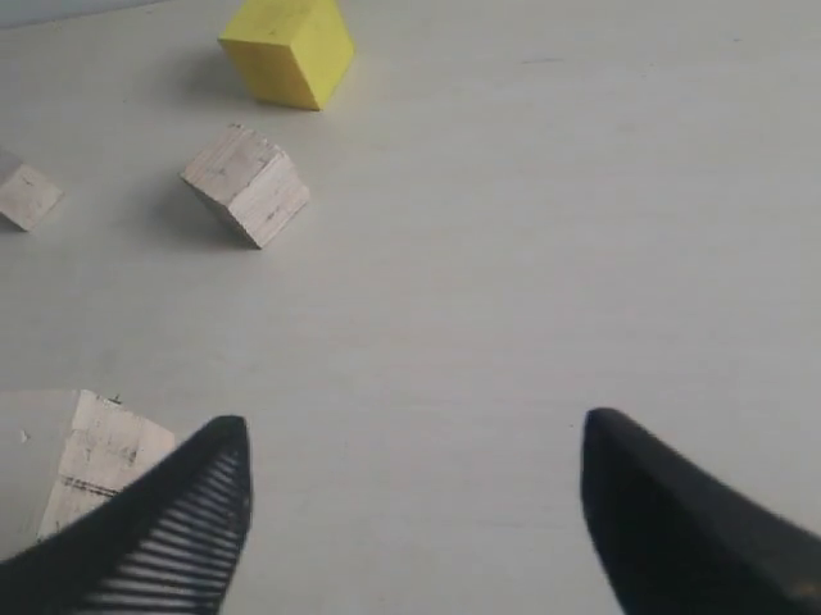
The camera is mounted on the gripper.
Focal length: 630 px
Input: how far left or right do the fingers have to go to be in line with the yellow cube at <289, 49>
Use centimetres.
Output: 7.5 left
Input: what sideways move puts the gripper in line with the large pale cube at <89, 449>? Use centimetres.
Output: 14.5 left
Input: how far sideways is the medium-small pale cube at <246, 185> from the tool tip
Use centimetres.
Output: 9.3 left
Input: Which way should the end effector shift to line up with the tiny pale cube at <22, 192>, left or right?
Output: left
